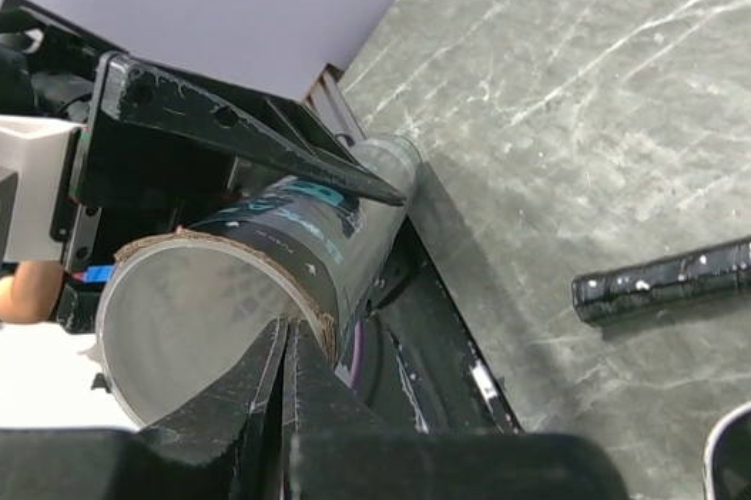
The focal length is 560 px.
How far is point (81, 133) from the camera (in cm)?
21.6
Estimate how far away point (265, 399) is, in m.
0.092
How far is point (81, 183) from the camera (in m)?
0.218
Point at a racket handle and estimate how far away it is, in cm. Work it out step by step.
Location: (718, 268)
Edges: (661, 259), (671, 302)
Size in the image = sqrt((671 - 661)**2 + (302 - 259)**2) = 44 px
Actual size ~ 2.2 cm
Depth = focal length * actual size / size in the image = 560 * 2.2 / 44 = 28.0 cm
